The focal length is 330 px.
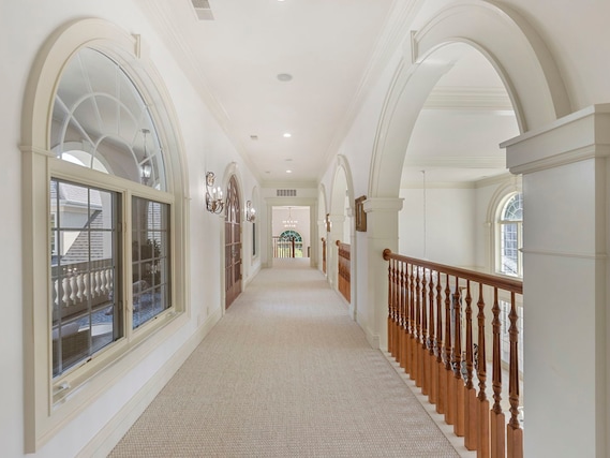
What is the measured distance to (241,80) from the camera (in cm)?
363

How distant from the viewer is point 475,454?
1826 mm

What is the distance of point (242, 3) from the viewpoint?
2392mm

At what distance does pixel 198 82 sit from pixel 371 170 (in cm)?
206

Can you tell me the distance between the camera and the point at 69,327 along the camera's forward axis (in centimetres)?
176

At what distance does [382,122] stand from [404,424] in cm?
250

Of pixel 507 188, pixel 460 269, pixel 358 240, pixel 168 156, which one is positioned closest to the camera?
pixel 460 269

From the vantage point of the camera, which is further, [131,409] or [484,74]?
[484,74]

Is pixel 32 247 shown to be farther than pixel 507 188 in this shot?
No

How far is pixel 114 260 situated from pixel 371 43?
2757 mm

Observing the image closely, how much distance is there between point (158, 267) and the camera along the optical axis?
9.42 feet

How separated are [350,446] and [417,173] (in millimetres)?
8173

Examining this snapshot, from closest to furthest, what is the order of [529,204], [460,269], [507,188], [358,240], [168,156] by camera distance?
[529,204], [460,269], [168,156], [358,240], [507,188]

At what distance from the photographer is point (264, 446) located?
1920 millimetres

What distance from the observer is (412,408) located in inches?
91.1

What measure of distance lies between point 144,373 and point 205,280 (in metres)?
1.60

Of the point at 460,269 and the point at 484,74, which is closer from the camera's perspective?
the point at 460,269

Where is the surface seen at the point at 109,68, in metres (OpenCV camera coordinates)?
(-1.32, -1.09, 2.22)

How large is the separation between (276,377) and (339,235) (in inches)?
193

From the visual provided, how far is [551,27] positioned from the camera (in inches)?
44.6

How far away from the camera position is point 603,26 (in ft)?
3.14

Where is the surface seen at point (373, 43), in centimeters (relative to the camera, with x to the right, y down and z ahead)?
(61, -166, 295)

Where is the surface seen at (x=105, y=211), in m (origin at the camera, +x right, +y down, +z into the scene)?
(-1.28, -0.11, 2.10)
